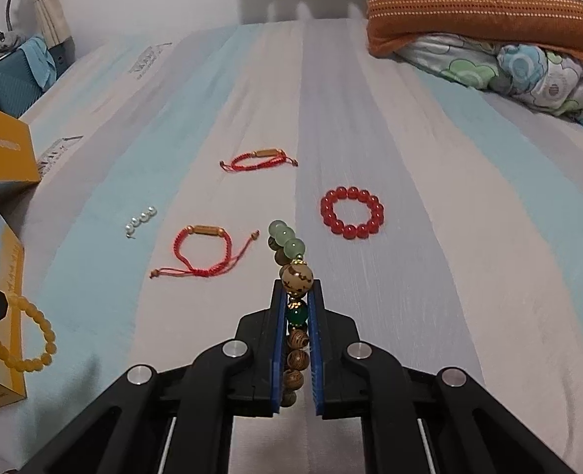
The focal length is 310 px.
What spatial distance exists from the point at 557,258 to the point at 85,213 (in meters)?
0.597

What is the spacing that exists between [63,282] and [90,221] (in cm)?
9.6

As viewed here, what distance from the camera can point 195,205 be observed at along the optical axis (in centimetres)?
34.2

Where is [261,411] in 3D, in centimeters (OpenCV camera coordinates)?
(-0.7, 4.2, 6.5)

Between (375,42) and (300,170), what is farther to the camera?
(375,42)

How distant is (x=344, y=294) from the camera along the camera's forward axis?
0.854 ft

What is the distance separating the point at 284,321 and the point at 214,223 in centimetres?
24.5

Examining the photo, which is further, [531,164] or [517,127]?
[517,127]

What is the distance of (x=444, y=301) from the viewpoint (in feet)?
0.809

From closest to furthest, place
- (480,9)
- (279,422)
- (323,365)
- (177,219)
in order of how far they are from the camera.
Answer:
(323,365)
(279,422)
(177,219)
(480,9)

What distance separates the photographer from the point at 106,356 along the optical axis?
0.735 ft

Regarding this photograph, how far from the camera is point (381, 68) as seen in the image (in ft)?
2.132

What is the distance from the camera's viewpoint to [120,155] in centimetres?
44.4

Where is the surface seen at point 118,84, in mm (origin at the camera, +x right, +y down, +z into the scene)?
(-519, -440, 714)

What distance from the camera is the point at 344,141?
16.68 inches

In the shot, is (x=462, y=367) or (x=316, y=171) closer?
(x=462, y=367)

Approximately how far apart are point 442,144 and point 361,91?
0.760ft

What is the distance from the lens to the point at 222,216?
327mm

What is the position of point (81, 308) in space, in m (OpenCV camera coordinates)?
(-0.214, 0.077, 0.252)

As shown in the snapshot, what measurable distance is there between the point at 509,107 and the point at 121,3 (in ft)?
4.535

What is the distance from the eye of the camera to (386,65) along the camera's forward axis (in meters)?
0.667

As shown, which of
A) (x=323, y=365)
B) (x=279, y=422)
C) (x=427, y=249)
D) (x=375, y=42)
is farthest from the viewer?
(x=375, y=42)

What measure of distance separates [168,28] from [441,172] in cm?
115.8
